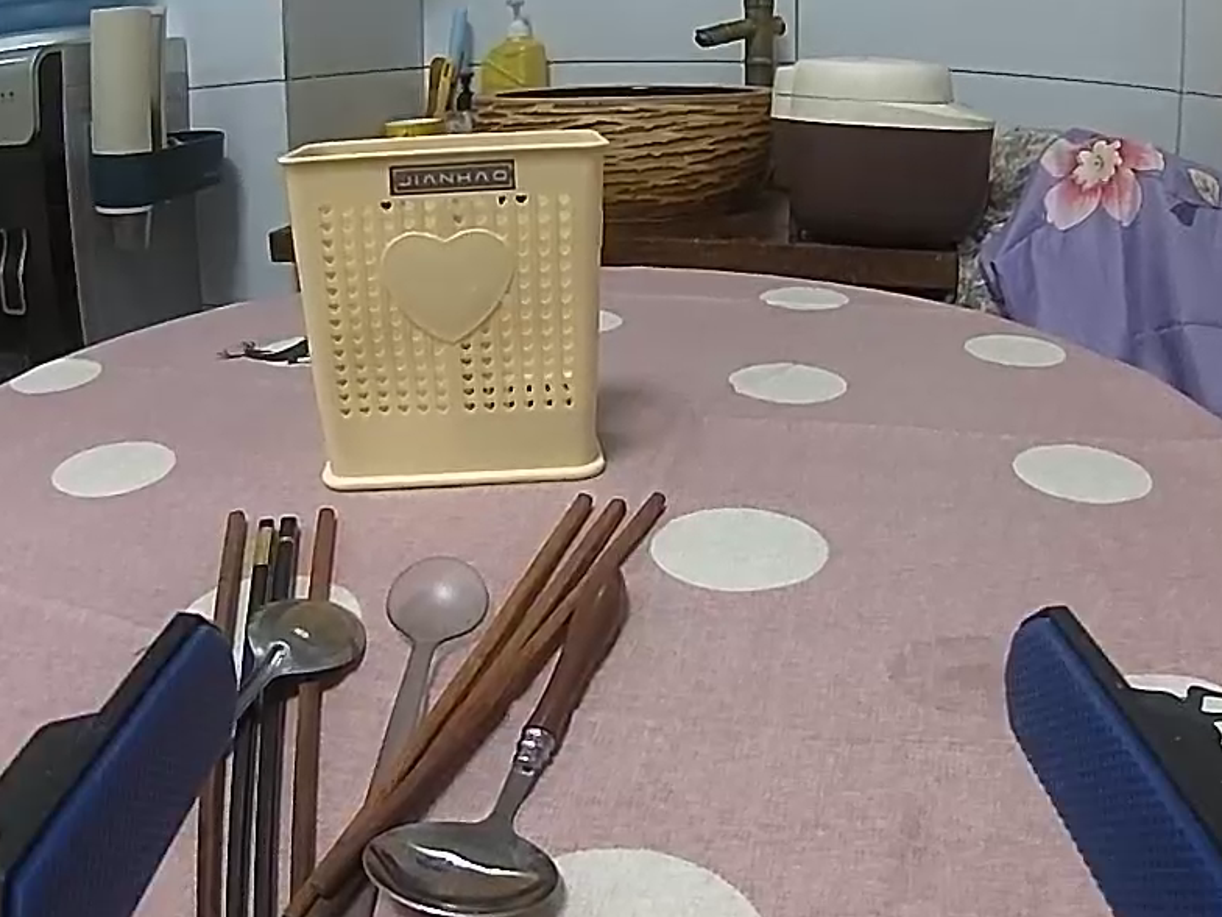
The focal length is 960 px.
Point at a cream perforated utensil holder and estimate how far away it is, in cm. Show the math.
Pixel: (457, 323)
Endpoints: (306, 317), (597, 303)
Size in pixels = sqrt((597 - 306)^2 + (317 - 303)^2) = 291 px
True size ≈ 13.0 cm
Distance from the camera = focal length * true size / size in pixels = 960 * 13.0 / 291 = 42.9 cm
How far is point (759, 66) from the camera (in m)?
1.29
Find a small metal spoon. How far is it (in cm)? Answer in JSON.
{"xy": [301, 638], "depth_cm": 29.9}
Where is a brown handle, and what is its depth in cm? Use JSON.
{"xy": [575, 668], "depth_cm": 29.5}
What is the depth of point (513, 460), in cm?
44.3
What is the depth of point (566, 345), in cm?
42.9
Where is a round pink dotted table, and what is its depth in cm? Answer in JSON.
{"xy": [898, 713], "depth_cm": 27.5}
